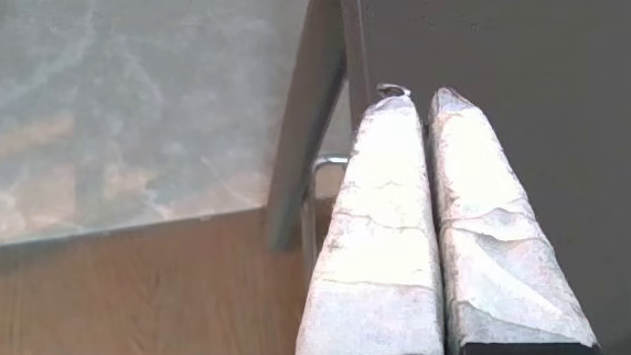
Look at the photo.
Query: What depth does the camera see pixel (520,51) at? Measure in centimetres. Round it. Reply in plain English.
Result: Somewhere near 34 centimetres.
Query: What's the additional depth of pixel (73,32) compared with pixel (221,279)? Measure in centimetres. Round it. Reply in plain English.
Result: by 16 centimetres
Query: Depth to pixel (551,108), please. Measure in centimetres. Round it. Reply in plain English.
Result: It's roughly 32 centimetres from the lens.
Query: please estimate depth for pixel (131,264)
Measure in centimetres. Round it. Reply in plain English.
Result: It's 87 centimetres away.
